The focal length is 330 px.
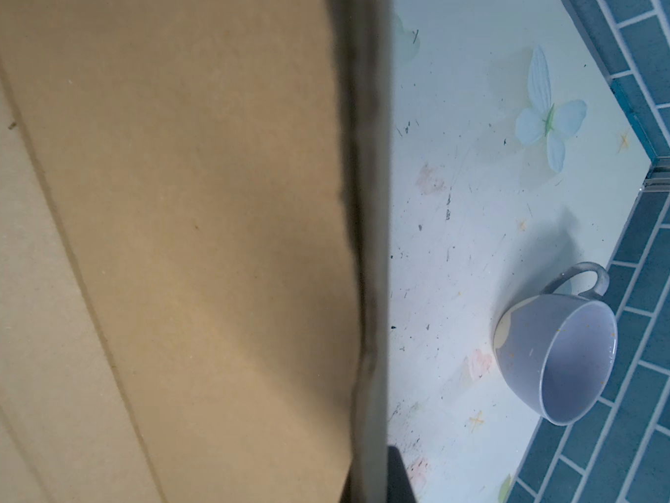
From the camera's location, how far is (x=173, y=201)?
0.111 metres

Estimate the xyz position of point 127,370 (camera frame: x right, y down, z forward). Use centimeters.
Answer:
(-10.9, 6.0, 18.7)

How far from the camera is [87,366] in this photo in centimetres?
19.1

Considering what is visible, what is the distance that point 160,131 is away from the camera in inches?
4.04

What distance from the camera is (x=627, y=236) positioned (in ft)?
1.558

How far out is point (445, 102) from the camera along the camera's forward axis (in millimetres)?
289

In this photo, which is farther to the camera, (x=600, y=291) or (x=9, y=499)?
(x=600, y=291)

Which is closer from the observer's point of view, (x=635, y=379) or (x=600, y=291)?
(x=600, y=291)

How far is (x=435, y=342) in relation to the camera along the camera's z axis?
319mm

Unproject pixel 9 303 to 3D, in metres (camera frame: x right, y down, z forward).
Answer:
(-0.151, 0.024, 0.173)

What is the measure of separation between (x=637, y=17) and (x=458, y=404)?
1.389ft

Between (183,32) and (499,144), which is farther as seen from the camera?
(499,144)

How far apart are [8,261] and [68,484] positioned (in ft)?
0.423

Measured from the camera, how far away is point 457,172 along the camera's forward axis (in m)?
0.303

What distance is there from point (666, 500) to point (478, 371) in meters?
0.251

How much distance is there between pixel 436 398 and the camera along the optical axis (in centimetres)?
32.9

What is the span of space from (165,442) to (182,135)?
0.172 metres
